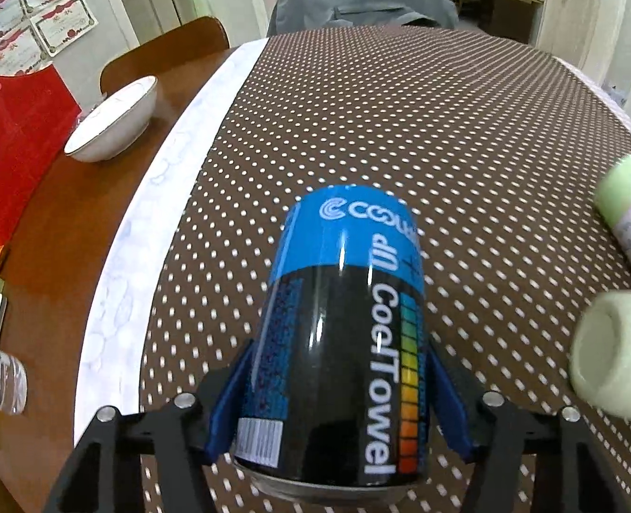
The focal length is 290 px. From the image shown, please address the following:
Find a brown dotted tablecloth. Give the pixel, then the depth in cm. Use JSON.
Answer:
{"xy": [382, 119], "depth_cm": 23.5}

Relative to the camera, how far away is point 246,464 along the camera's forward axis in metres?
0.064

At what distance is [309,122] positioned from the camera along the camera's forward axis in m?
0.247

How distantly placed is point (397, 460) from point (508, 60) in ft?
1.750

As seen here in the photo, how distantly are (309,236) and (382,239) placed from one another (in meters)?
0.025

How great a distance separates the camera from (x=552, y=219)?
157mm

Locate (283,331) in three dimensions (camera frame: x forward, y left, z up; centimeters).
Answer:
(8.4, 1.0, -2.2)

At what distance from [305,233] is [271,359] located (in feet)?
0.149

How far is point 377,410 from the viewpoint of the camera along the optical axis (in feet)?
0.213

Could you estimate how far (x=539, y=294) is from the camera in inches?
5.30

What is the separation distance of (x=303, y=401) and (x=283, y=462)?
0.70 inches

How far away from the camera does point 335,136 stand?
23.0 centimetres

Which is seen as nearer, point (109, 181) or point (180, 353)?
point (180, 353)

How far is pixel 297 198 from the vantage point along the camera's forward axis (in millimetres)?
200

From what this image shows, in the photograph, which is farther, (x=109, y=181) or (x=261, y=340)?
(x=109, y=181)

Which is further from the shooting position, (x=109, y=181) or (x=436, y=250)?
(x=109, y=181)

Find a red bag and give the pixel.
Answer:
(11, 142)

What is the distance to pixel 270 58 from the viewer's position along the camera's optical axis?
365mm

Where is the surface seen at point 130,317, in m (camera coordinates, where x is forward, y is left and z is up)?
(0.173, 0.134, -0.042)

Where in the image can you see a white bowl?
(112, 119)
